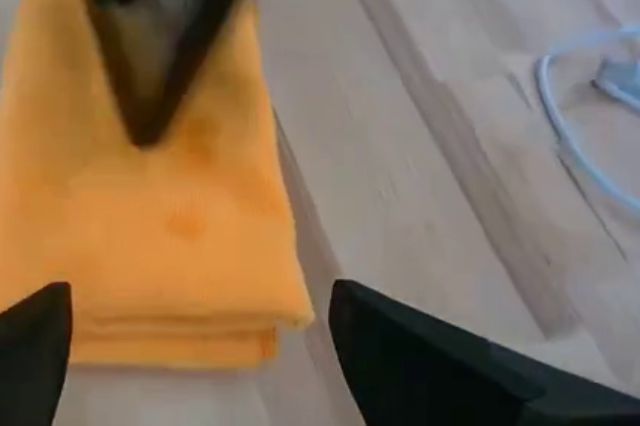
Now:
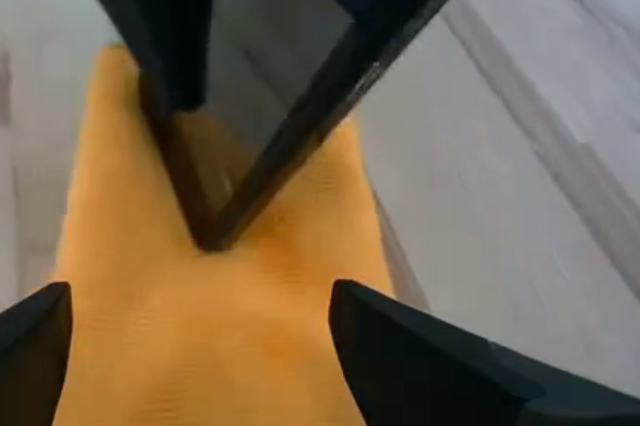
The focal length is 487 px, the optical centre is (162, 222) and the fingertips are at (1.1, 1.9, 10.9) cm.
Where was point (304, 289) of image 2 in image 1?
[219, 184]
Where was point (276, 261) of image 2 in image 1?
[196, 162]
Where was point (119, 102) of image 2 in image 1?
[46, 26]
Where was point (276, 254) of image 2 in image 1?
[195, 156]
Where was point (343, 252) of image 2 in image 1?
[248, 154]
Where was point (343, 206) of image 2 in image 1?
[248, 116]
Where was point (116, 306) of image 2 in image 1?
[49, 198]
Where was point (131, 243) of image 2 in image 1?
[61, 147]
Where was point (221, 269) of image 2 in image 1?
[149, 168]
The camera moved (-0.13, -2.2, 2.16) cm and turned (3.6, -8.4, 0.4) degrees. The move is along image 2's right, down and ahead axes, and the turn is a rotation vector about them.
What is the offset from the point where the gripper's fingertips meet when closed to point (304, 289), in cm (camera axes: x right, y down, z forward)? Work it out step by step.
In image 1: (219, 184)
Lens distortion: small
Without the rotation = (219, 184) rotated by (-3.6, 8.4, -0.4) degrees = (293, 213)
Shift in y = 213 - 289 = -76 px
Pixels from centre = 213 - 222 = -9 px
Depth = (focal length × move down - pixels from centre × move ahead) / shift = (487 × (-2.2) - (-9) × 2.16) / (-76) = (-1071.4 - (-19.44)) / (-76) = -1051.96 / (-76) = 13.8 cm
Right of the camera = (x - centre x) × depth / focal length = (304 - 162) × 13.8 / 487 = 4.0 cm
Down from the camera = (y - centre y) × depth / focal length = (289 - 222) × 13.8 / 487 = 1.9 cm
From the fingertips = (right, down, depth) - fingertips = (4.0, 1.9, 13.8) - (1.1, 1.9, 10.9) = (2.9, 0.0, 2.9) cm
Would closing now pinch that exact spot? no
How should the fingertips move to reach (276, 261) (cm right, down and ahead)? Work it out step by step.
In image 1: (196, 162)
Lens distortion: small
Without the rotation = (196, 162) rotated by (-3.6, 8.4, -0.4) degrees = (268, 191)
Shift in y = 191 - 261 = -70 px
Pixels from centre = 191 - 222 = -31 px
Depth = (focal length × move down - pixels from centre × move ahead) / shift = (487 × (-2.2) - (-31) × 2.16) / (-70) = (-1071.4 - (-66.96)) / (-70) = -1004.44 / (-70) = 14.3 cm
Right of the camera = (x - centre x) × depth / focal length = (276 - 162) × 14.3 / 487 = 3.3 cm
Down from the camera = (y - centre y) × depth / focal length = (261 - 222) × 14.3 / 487 = 1.1 cm
From the fingertips = (right, down, depth) - fingertips = (3.3, 1.1, 14.3) - (1.1, 1.9, 10.9) = (2.2, -0.8, 3.4) cm
Would closing now pinch that exact spot? no
